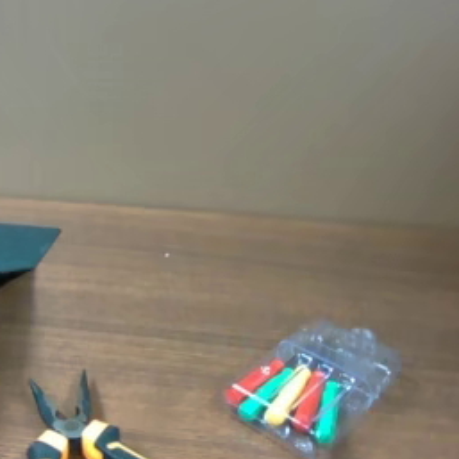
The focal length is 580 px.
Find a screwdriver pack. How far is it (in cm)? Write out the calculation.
Pixel: (302, 395)
Edge pixels: (277, 345), (356, 424)
Apparent span = sqrt((356 - 277)^2 + (424 - 345)^2) = 112 px
Real span ≈ 7.3 cm
Depth = focal length * real span / apparent span = 580 * 7.3 / 112 = 37.8 cm
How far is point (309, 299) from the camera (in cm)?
48.7
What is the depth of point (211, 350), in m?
0.418
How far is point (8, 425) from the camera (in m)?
0.345
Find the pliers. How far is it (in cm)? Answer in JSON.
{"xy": [77, 434], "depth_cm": 32.0}
